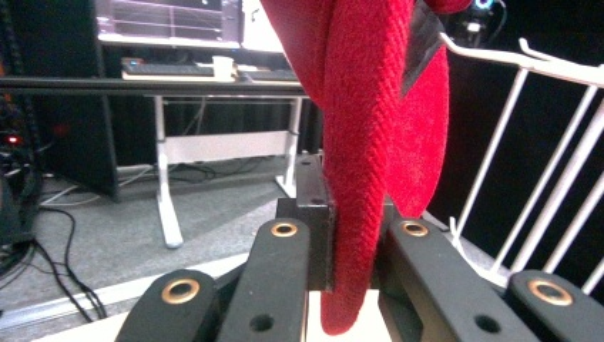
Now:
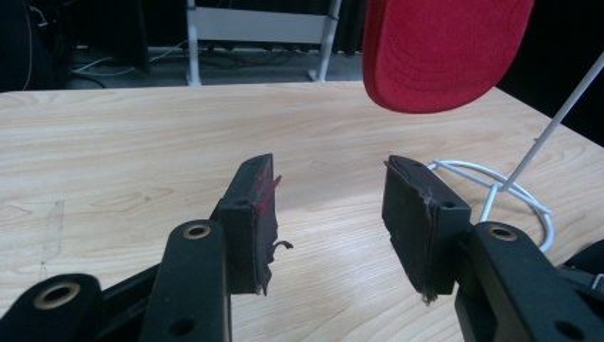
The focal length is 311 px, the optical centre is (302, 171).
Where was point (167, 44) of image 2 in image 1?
[138, 164]
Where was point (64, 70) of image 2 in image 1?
[33, 205]
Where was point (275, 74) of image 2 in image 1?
[244, 183]
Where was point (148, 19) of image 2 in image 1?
[120, 143]
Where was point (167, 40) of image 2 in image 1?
[138, 160]
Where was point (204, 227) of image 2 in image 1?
on the gripper
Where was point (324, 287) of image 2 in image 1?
out of view
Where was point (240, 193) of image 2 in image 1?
on the gripper
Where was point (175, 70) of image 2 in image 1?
[146, 190]
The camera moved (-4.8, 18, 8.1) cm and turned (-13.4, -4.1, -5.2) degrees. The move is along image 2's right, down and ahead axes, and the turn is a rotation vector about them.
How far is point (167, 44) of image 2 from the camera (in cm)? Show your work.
In image 1: (138, 164)
Lens distortion: small
Corrected for the turn = (138, 164) rotated by (13.4, 4.1, 5.2) degrees = (164, 77)
Parallax in y = 77 - 44 = 33 px
Pixels from centre = 77 - 171 = -94 px
Depth = (focal length × move down - pixels from centre × move ahead) / parallax = (311 × 18 - (-94) × 8.1) / 33 = (5598 - (-761.4)) / 33 = 6359.4 / 33 = 192.7 cm
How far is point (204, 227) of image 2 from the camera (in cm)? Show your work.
In image 1: it moves with the camera, so can't triangulate
Depth ≈ 7.1 cm
